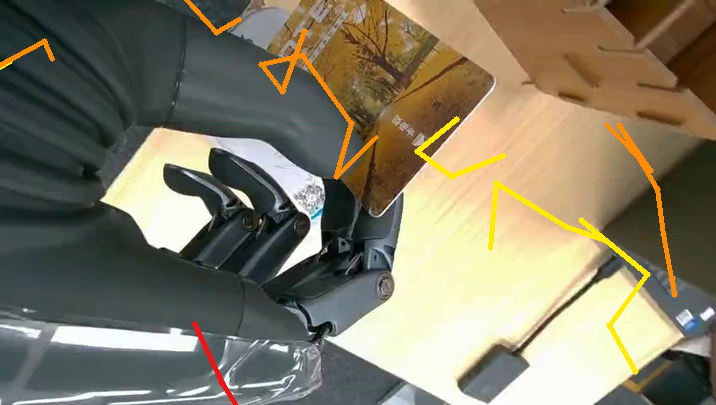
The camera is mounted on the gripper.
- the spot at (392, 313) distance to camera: 0.353 meters
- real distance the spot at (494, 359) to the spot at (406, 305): 0.137 meters
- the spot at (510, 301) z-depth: 0.383 meters
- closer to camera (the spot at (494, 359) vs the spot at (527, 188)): The spot at (527, 188)
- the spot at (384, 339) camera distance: 0.368 meters
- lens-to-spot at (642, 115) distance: 0.198 meters
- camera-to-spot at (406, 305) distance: 0.353 meters
